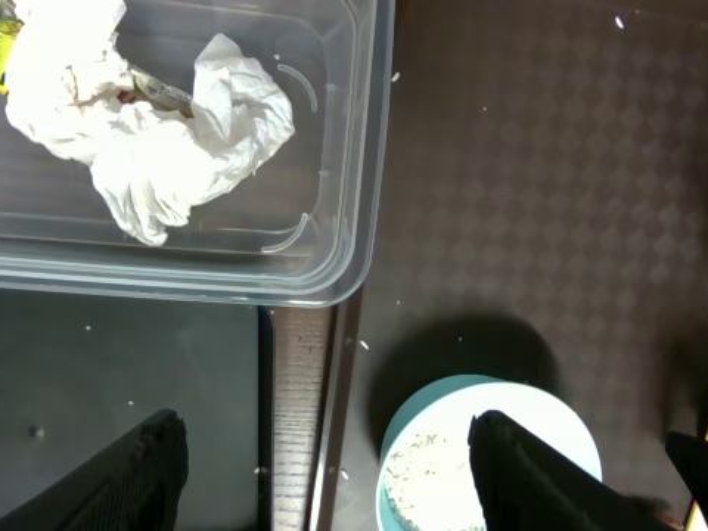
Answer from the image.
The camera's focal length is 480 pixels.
the white tissue offset left or right of the jaws:
6 cm left
the small light blue bowl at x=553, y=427 offset left or right of the jaws:
12 cm right
TCP to the small light blue bowl along tool axis:
12 cm
the white tissue distance from lens:
20 cm
